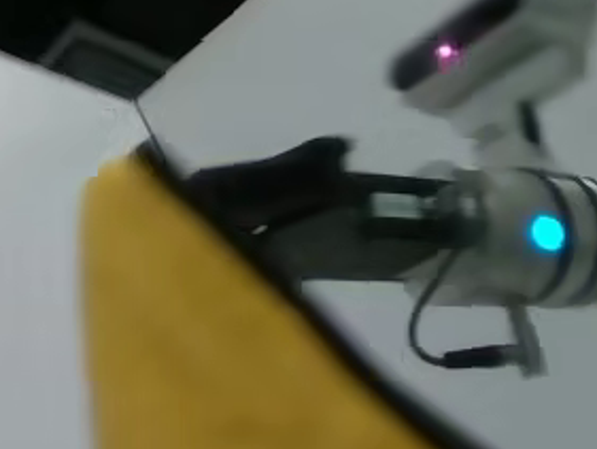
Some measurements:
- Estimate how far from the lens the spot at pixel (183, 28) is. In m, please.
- ~2.49 meters
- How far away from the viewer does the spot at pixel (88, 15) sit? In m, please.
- ~2.39 meters
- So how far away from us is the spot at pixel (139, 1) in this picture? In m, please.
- ~2.38 meters
